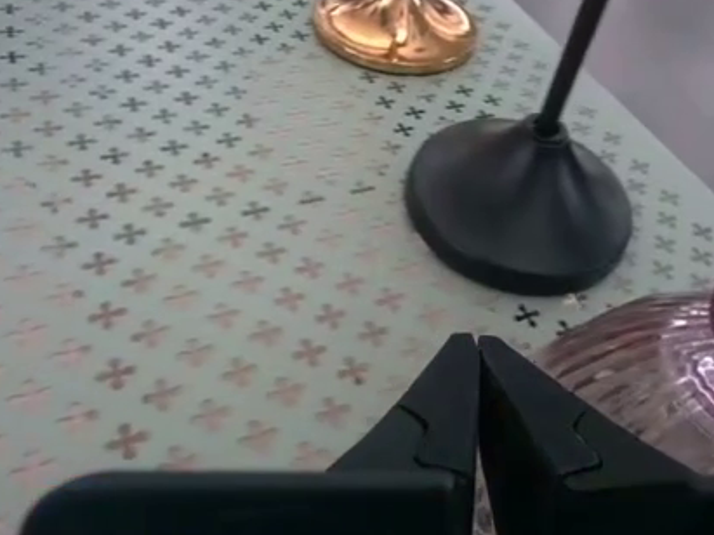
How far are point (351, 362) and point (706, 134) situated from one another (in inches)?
86.34

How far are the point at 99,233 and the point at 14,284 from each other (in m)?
0.021

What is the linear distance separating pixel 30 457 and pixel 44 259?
0.162 ft

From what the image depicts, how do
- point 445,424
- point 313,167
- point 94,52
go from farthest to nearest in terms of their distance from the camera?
point 94,52, point 313,167, point 445,424

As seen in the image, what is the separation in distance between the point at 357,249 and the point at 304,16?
124mm

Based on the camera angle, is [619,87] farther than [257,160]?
Yes

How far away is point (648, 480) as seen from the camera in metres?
0.055

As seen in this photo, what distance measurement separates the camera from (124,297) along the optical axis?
13.7cm

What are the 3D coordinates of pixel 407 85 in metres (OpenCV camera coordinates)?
(0.019, -0.066, 0.203)

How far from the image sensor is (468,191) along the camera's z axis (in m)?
0.153

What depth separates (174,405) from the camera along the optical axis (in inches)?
4.73

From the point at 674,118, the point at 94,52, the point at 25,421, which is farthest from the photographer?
the point at 674,118

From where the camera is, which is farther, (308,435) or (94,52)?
(94,52)

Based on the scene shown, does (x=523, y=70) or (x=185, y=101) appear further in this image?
(x=523, y=70)

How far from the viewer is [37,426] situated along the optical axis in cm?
11.6

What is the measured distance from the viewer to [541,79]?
0.692ft

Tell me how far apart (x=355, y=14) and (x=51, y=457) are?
0.175 metres

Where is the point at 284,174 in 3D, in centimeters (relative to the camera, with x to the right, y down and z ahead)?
(-2.1, -2.7, 16.8)

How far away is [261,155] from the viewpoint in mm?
173

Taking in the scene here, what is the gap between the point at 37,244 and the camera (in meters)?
0.145

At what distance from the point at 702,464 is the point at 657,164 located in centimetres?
11.9

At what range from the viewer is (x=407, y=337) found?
0.440 feet

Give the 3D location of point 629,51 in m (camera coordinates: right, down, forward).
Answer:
(1.122, -0.892, 2.192)
